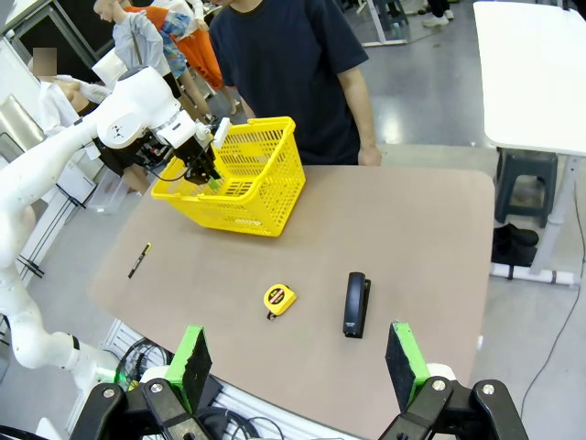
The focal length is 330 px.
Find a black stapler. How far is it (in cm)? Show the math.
Pixel: (359, 286)
Endpoints: (352, 336), (360, 273)
Apparent size = sqrt((360 - 352)^2 + (336 - 273)^2) = 64 px
Actual size: about 11.6 cm
Distance from the camera = focal length * actual size / apparent size = 330 * 11.6 / 64 = 59.8 cm
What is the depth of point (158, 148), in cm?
322.5
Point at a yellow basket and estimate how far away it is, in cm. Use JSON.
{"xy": [253, 199], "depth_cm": 64.8}
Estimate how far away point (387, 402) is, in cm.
49.1
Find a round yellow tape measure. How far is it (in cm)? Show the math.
Pixel: (279, 297)
Endpoints: (268, 309), (288, 287)
Apparent size = sqrt((288 - 268)^2 + (309 - 287)^2) = 30 px
Actual size: about 6.0 cm
Distance from the camera = focal length * actual size / apparent size = 330 * 6.0 / 30 = 66.0 cm
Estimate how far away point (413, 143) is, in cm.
207.7
